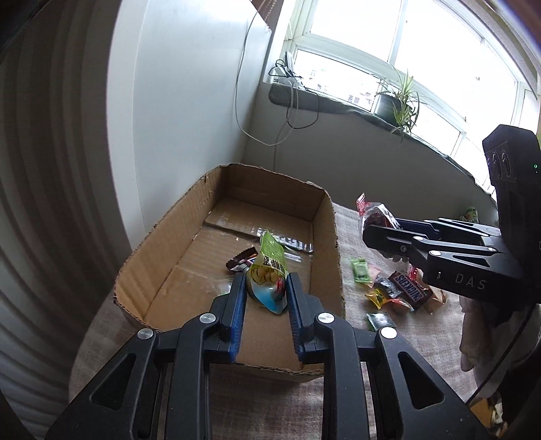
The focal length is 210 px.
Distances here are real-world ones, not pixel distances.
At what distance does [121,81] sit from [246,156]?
698 mm

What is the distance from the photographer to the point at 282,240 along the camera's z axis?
0.940 feet

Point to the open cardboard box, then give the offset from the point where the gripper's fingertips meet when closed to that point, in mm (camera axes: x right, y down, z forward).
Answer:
(325, 244), offset (71, -12, 116)

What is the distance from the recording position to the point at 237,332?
78mm

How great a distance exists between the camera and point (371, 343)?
0.066 meters

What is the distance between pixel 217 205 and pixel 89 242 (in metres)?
0.212

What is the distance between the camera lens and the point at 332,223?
0.243 m

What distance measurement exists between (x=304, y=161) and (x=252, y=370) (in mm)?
745

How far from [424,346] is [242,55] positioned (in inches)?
25.32

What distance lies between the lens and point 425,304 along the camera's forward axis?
0.237m

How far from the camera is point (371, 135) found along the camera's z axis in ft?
2.140

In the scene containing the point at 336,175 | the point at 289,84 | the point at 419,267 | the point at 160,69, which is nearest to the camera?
the point at 419,267

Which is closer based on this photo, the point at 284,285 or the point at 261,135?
the point at 284,285

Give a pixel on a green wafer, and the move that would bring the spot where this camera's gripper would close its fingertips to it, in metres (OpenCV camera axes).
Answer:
(360, 269), offset (0.134, 0.028, 0.142)

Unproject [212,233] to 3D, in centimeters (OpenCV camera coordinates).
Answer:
(-7.1, 1.1, 26.8)

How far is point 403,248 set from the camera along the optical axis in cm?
12.3

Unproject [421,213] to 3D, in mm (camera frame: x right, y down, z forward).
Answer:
(726, -58, 777)

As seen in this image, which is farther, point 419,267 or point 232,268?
point 232,268

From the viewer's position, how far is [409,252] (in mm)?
117
